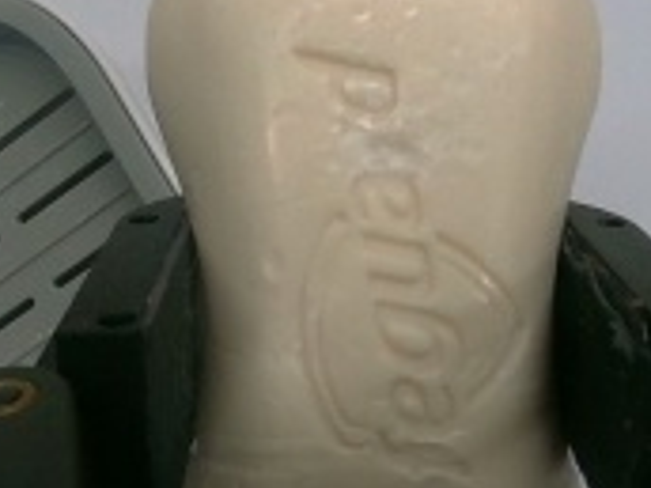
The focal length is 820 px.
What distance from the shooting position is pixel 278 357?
0.076 meters

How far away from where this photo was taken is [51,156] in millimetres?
175

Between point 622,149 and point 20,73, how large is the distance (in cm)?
15.1

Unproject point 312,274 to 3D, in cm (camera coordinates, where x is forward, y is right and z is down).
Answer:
(7.6, -0.1, 0.3)

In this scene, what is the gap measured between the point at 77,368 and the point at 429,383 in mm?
32

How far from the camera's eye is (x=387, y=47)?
75 millimetres

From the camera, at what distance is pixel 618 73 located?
8.82 inches

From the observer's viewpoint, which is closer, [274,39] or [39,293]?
[274,39]

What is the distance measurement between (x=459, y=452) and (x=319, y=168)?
0.095 ft

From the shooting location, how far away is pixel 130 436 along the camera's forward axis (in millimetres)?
72

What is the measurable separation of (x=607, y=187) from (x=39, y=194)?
0.465 feet

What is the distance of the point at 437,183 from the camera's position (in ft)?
0.247

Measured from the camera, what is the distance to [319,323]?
2.96 inches

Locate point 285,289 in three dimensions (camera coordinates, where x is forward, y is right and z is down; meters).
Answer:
(0.076, -0.004, 0.004)

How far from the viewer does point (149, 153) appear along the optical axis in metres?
0.160

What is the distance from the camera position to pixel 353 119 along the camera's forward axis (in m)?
0.075

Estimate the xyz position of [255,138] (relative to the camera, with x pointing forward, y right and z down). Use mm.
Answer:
(76, -6, -10)
